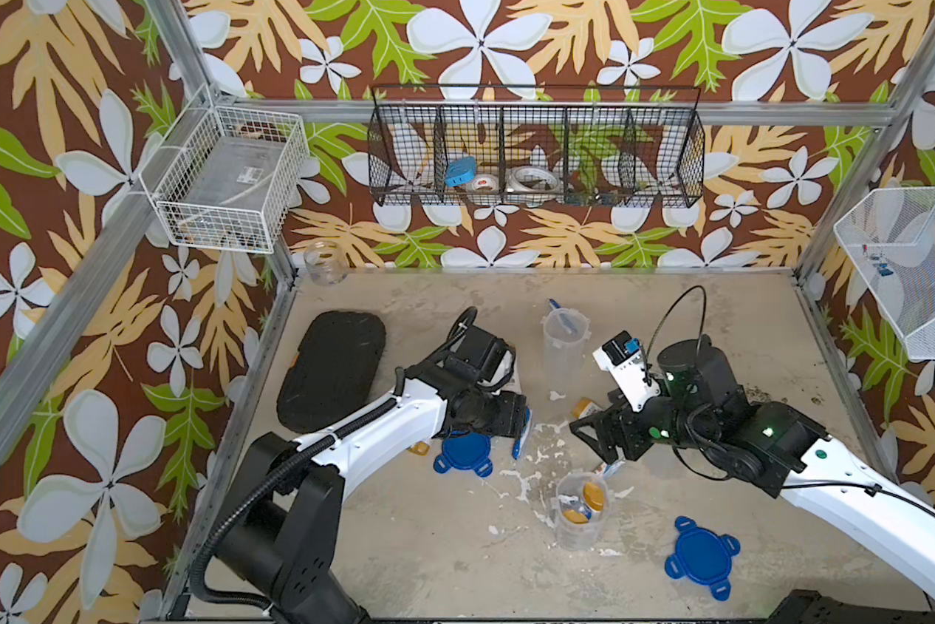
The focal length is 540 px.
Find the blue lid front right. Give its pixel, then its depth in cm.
(704, 556), 84.0 cm
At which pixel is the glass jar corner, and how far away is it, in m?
(327, 262), 1.247 m
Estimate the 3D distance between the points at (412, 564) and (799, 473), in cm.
59.4
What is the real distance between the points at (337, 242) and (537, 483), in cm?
69.1
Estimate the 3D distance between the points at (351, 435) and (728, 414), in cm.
38.3
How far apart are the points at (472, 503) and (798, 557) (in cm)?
52.3
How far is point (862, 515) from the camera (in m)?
0.468
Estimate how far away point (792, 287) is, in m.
1.223
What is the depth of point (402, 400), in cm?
58.0
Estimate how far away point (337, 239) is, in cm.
120.3
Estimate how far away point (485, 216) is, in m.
1.163
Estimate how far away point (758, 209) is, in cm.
114.6
